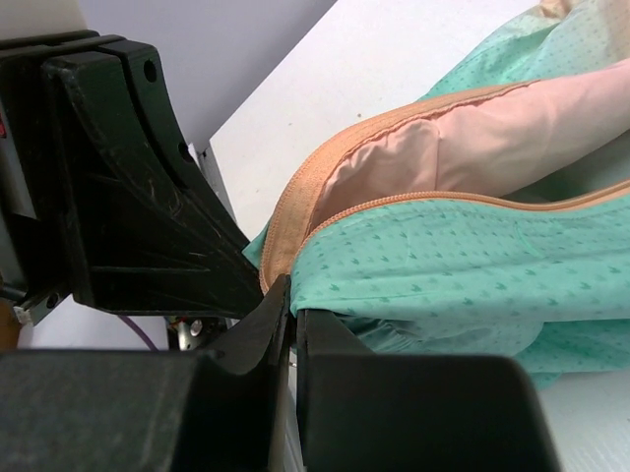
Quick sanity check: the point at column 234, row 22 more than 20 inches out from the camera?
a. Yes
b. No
a
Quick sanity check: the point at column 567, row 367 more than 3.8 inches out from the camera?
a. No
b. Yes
b
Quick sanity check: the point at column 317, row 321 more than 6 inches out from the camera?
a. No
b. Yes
a
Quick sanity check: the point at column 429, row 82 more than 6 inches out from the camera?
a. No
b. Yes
b
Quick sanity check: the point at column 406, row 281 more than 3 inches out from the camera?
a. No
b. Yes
b
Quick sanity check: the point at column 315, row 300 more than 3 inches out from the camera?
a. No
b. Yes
b
